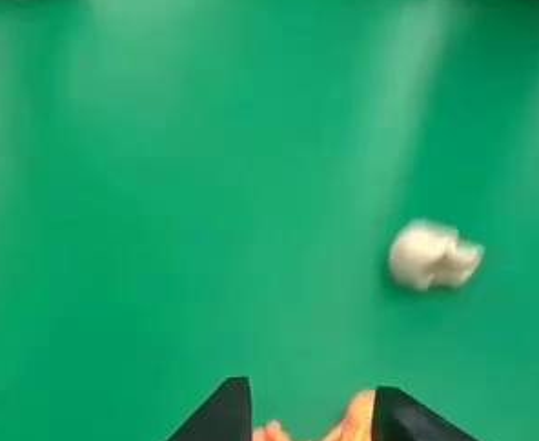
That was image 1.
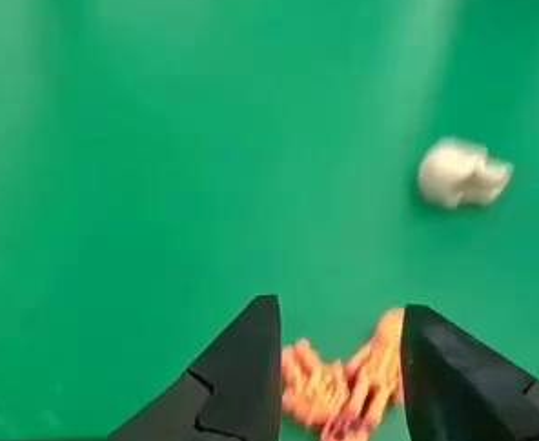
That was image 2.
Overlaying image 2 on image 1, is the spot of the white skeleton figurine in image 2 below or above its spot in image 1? above
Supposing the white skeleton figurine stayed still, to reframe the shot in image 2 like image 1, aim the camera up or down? up
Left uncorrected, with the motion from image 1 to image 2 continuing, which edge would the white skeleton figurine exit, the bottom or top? top
